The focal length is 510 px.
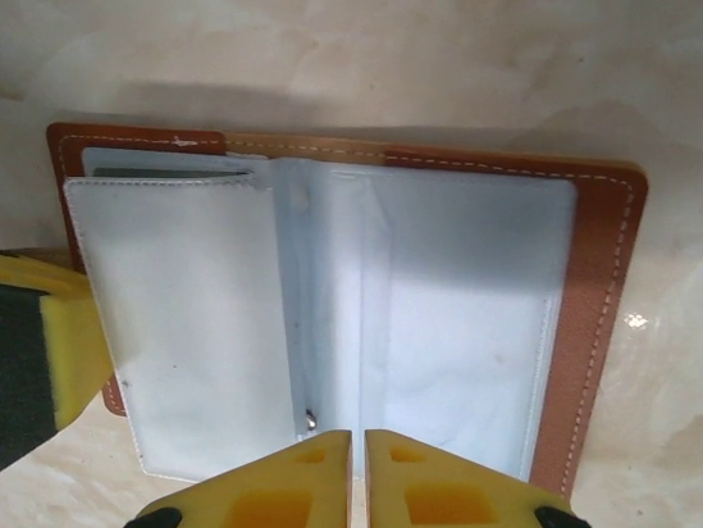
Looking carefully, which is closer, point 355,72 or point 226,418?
point 355,72

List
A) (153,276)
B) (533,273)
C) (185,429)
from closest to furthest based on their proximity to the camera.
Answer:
(533,273), (153,276), (185,429)

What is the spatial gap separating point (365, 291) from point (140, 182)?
6.7 cm

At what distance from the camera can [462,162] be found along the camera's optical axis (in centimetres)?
12.0

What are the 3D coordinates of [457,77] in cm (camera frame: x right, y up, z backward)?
(2.4, 4.3, -11.5)

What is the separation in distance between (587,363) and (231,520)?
10.0 centimetres

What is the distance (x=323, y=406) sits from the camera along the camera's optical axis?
0.496ft

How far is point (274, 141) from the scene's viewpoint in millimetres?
131

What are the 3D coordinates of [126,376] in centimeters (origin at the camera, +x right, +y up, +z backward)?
(-7.2, -3.6, -16.1)

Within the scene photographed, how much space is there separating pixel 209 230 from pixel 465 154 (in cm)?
6.9

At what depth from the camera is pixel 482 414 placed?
0.467ft

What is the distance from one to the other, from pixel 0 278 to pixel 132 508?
0.436 feet

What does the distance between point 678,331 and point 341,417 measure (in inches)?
3.68

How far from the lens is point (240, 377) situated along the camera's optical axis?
0.15 m

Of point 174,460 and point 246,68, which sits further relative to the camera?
point 174,460

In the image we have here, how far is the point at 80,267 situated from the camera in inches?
6.46

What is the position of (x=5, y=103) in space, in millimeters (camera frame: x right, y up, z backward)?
(-105, 49, -153)

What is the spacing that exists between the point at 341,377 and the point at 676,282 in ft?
0.30

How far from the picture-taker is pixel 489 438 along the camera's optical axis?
14.5 centimetres

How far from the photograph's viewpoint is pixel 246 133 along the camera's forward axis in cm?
13.3

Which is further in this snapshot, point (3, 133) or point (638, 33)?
point (3, 133)

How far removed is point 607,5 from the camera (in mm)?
102

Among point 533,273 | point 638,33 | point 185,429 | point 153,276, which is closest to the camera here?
point 638,33
